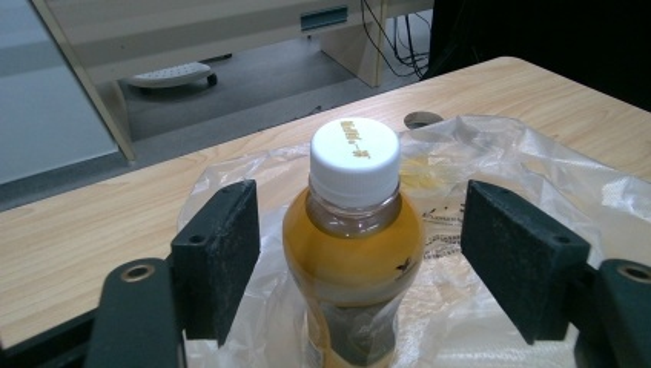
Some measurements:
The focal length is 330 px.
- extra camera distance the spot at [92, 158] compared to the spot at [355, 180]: 115 centimeters.
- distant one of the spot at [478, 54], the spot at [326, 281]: The spot at [478, 54].
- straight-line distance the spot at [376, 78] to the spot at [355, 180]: 166 centimeters.
